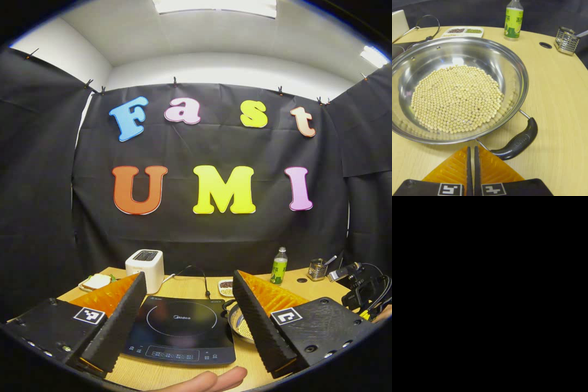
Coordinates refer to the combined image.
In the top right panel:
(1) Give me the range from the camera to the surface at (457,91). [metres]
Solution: 0.244 m
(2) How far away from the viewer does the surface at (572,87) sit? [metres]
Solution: 0.309 m
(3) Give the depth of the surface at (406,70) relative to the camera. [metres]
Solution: 0.238 m
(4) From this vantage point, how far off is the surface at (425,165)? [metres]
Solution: 0.167 m
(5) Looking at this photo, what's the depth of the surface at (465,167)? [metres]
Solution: 0.099 m
